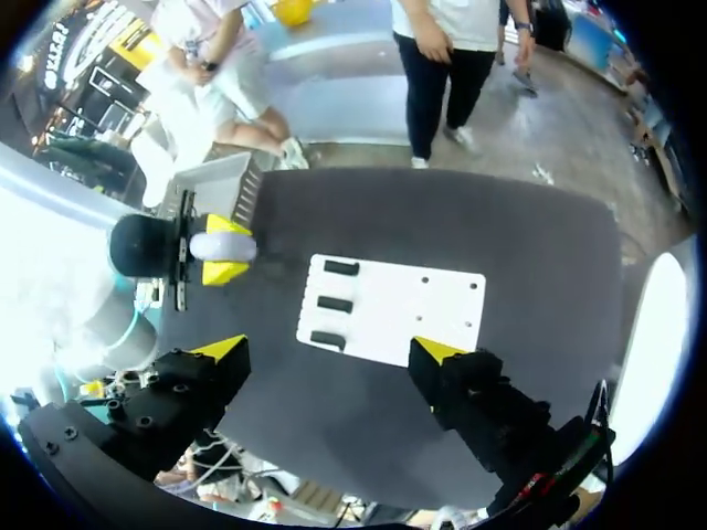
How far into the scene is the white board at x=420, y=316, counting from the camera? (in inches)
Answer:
~13.2 inches
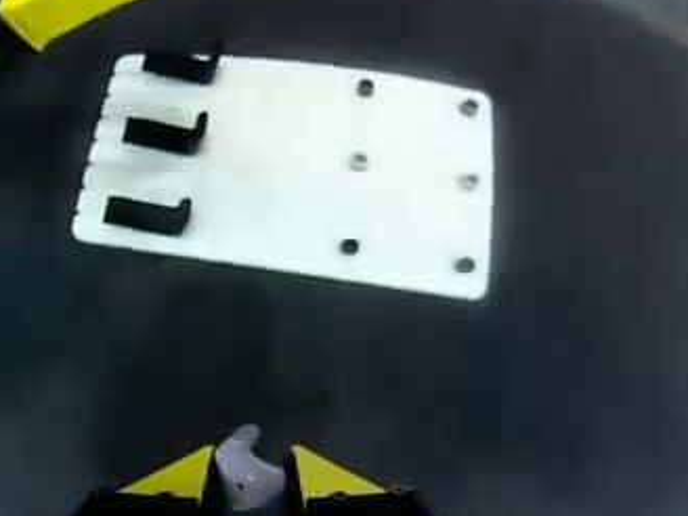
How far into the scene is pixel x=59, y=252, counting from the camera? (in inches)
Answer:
~11.0 inches
